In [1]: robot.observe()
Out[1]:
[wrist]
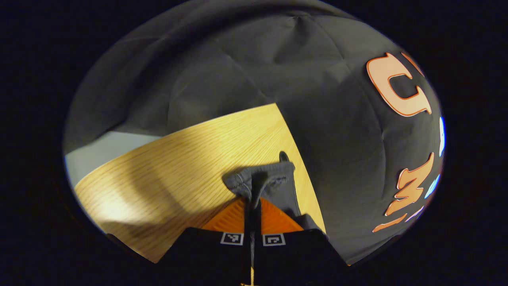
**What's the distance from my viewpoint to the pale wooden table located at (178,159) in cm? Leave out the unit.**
10.0

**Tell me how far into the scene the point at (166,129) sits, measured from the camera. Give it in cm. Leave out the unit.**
62.5

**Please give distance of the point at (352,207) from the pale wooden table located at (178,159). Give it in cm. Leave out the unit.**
70.6

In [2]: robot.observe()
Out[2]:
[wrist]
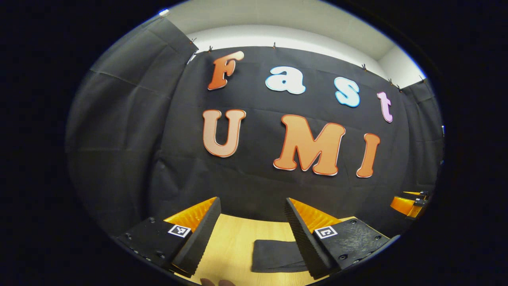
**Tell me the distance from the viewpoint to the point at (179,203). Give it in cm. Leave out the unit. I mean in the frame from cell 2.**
76.5

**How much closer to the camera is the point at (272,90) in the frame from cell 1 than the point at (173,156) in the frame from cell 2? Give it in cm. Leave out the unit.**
32.0

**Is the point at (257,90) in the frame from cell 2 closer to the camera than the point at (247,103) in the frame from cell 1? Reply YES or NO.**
NO.

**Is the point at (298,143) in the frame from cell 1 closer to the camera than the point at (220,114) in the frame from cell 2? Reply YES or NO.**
YES.

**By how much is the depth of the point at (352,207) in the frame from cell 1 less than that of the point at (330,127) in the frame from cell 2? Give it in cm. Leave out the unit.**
18.6

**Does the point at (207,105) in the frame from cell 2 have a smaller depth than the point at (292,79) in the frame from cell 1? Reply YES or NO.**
NO.

